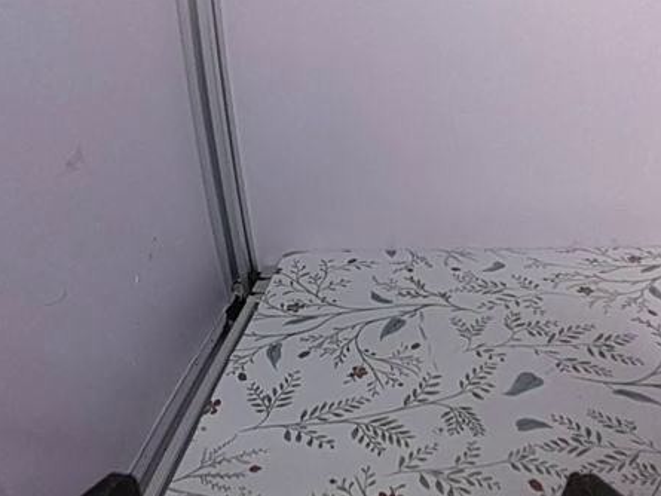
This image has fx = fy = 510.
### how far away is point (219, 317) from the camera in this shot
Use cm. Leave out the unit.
51.0

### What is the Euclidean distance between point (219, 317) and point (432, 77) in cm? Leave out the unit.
31.6

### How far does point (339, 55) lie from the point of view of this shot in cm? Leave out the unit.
44.6

